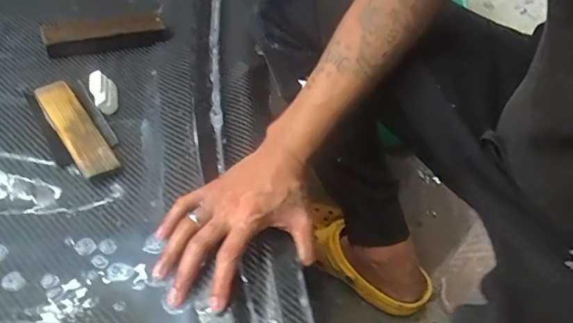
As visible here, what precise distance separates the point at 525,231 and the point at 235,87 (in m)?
0.384

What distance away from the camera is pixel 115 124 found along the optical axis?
551mm

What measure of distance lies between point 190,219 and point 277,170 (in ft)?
0.307

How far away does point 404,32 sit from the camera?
17.65 inches

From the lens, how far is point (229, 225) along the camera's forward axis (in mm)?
437

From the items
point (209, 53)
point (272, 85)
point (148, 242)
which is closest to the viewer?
point (148, 242)

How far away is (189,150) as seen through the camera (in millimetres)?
520

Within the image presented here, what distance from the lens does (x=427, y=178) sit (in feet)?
2.911

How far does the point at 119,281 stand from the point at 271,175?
6.53 inches

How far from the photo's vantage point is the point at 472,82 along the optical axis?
1.689ft

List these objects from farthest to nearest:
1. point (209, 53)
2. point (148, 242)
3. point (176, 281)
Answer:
point (209, 53), point (148, 242), point (176, 281)

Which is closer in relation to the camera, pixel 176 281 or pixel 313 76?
pixel 176 281

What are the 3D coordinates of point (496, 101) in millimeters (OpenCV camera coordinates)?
(225, -64, 518)

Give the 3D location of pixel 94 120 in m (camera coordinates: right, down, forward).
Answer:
(-0.213, -0.045, 0.540)

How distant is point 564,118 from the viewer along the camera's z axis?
0.959 feet

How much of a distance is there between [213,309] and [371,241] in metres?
0.314

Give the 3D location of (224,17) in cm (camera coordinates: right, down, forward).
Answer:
(-9.8, -23.1, 77.5)

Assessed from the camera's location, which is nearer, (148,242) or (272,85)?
(148,242)

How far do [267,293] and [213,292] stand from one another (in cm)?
5.5

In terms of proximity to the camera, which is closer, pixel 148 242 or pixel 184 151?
pixel 148 242

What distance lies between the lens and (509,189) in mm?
401

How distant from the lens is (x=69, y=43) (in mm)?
616

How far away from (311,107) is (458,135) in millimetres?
140
